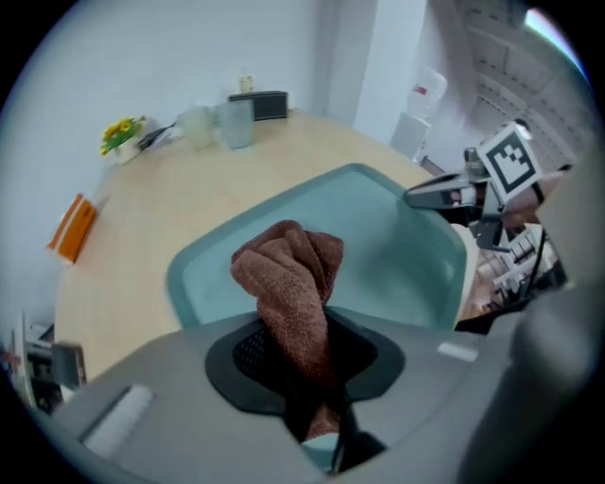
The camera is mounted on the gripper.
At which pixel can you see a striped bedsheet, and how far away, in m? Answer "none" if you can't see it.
none
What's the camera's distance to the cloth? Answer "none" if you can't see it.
0.093 meters
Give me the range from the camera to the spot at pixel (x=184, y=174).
0.214 meters
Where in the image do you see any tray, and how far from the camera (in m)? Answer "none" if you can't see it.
(x=402, y=256), 0.149 meters
